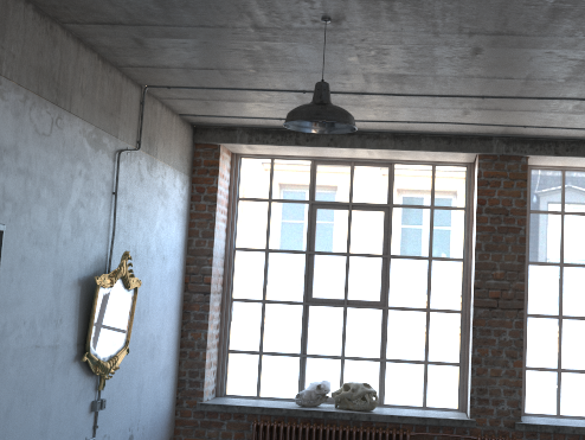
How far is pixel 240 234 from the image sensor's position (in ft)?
41.6

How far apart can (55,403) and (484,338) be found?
5148 mm

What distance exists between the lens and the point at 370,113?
34.6 feet

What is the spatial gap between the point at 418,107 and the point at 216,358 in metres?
4.11

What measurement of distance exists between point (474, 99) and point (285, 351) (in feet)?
14.2

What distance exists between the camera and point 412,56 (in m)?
8.00

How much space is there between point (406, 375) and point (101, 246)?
4.75 metres

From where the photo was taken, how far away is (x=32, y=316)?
7.47m

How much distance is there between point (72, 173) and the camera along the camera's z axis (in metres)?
8.09

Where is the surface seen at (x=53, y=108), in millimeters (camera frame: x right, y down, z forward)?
(-1719, -806, 7619)

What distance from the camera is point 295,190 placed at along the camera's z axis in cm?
1263

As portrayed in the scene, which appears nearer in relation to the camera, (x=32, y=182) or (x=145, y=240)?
(x=32, y=182)

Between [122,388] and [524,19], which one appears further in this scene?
[122,388]

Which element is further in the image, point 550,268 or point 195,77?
point 550,268

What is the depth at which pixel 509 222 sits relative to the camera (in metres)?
11.5

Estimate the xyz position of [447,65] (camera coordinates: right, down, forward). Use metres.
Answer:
(1.23, -1.22, 8.25)

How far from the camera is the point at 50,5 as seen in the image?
7.18 m

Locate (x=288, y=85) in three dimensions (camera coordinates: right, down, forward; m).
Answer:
(-0.04, -1.21, 9.42)

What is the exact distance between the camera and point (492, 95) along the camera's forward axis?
30.5ft

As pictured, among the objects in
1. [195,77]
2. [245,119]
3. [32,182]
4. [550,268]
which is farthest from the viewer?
[550,268]

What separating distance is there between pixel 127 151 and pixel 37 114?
80.8 inches

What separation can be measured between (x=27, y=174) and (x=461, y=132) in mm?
5541

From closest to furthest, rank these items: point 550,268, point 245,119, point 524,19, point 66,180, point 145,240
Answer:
point 524,19 < point 66,180 < point 145,240 < point 245,119 < point 550,268
